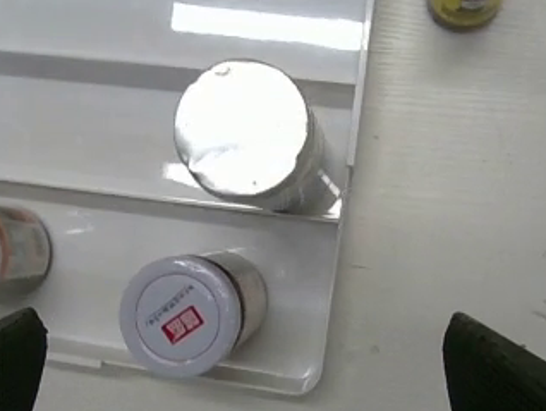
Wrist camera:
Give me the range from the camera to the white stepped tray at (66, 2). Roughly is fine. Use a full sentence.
From the look of it, the white stepped tray at (66, 2) is 454 mm from the camera.

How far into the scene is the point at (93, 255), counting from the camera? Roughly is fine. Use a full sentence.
From the look of it, the point at (93, 255) is 443 mm from the camera.

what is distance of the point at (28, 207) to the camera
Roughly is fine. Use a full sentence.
Relative to the camera, the point at (28, 207) sits at a depth of 452 mm.

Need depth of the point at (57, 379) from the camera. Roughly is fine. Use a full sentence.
The camera sees the point at (57, 379) at a depth of 449 mm.

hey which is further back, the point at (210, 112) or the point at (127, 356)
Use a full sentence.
Of the point at (210, 112) and the point at (127, 356), the camera is farther from the point at (127, 356).

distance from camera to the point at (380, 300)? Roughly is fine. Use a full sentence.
The estimated depth of the point at (380, 300) from the camera is 417 mm.

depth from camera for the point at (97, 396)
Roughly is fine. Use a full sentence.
The camera sees the point at (97, 396) at a depth of 444 mm.

